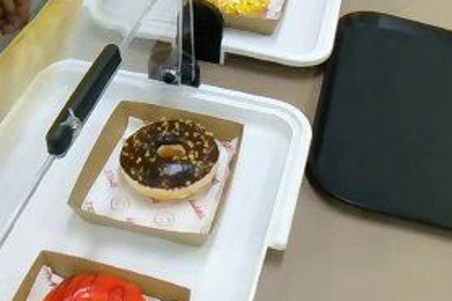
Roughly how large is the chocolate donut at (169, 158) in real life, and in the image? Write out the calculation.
Actual size: about 9.3 cm
Edge pixels: (119, 159), (218, 159)
Size in the image = 218 - 119 = 99 px
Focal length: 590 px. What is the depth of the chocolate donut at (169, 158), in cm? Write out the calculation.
Depth = focal length * actual size / size in the image = 590 * 9.3 / 99 = 55.4 cm
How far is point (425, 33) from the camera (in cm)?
73.8
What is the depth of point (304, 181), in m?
0.57
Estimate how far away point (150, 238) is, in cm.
51.9
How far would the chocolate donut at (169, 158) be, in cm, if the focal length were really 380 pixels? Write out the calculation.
Depth = focal length * actual size / size in the image = 380 * 9.3 / 99 = 35.7 cm
